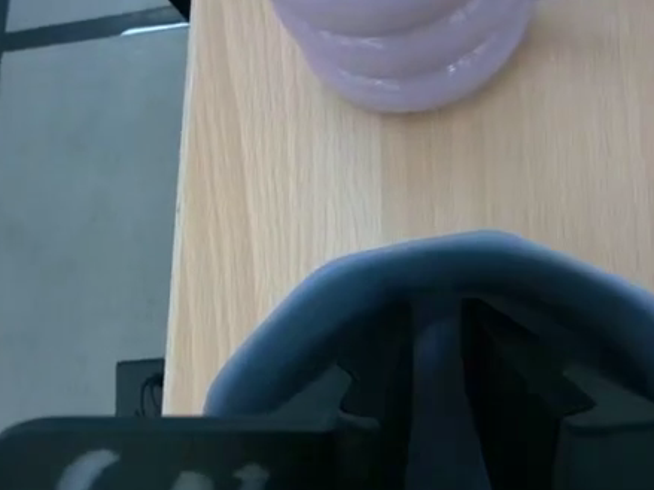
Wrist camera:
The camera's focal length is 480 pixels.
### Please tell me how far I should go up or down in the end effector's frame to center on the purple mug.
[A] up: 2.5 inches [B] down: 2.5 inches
[A]

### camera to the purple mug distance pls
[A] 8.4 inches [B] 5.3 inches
[B]

